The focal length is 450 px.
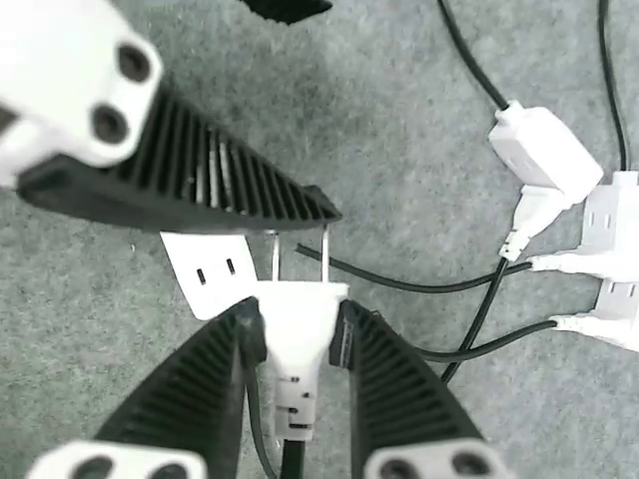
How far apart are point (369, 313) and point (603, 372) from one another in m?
0.230

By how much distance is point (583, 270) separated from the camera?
0.233m

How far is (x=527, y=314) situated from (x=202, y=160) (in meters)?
0.221

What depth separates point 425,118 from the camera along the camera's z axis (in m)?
0.212

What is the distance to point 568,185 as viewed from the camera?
210 mm

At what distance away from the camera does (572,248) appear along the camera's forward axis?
251mm

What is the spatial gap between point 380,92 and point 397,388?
0.148 m

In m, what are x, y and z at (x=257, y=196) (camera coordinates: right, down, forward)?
(-0.014, -0.009, 0.090)

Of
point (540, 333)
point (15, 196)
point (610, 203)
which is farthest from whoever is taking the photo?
point (540, 333)

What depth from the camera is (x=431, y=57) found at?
20.8 cm

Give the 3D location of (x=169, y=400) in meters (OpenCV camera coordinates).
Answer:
(-0.030, 0.030, 0.085)

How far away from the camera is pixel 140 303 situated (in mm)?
189

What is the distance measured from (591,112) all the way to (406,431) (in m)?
0.229

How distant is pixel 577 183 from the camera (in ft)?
0.689

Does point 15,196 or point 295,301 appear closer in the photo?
point 295,301

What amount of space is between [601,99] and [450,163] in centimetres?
9.8

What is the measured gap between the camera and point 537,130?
202 millimetres

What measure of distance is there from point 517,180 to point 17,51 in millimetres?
225

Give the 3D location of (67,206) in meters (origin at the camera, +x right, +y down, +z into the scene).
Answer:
(-0.044, -0.006, 0.076)

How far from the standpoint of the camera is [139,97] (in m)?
0.065

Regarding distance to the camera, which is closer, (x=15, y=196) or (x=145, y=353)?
(x=15, y=196)

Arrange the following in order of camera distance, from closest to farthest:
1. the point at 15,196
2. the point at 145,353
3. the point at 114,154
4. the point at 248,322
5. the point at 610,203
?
the point at 114,154
the point at 248,322
the point at 15,196
the point at 145,353
the point at 610,203

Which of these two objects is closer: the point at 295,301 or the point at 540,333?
the point at 295,301
